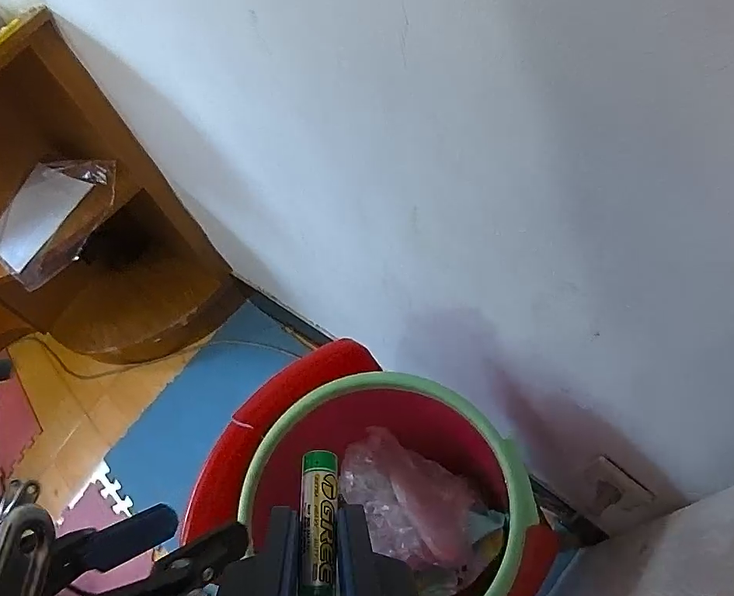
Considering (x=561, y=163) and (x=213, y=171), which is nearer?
(x=561, y=163)

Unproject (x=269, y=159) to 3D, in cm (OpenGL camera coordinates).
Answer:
(-9.7, 14.7, -47.8)

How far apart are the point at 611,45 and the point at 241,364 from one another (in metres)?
0.985

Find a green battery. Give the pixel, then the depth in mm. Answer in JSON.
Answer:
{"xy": [319, 490], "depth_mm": 118}

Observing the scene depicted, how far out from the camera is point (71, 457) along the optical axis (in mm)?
993

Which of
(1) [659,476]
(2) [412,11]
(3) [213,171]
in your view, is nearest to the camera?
(2) [412,11]

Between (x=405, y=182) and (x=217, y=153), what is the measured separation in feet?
0.964

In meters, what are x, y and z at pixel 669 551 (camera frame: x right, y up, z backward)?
(0.257, -0.189, -0.295)

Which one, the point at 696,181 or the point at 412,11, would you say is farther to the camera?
the point at 412,11

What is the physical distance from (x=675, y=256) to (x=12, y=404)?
1562mm

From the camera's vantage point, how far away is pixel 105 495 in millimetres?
918

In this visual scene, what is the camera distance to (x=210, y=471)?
0.394m

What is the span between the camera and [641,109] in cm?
18.1

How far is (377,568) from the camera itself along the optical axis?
0.086m

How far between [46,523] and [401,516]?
15.35 inches

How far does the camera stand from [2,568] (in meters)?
0.051

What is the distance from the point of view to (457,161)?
30.3cm

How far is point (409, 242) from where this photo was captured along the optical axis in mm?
430
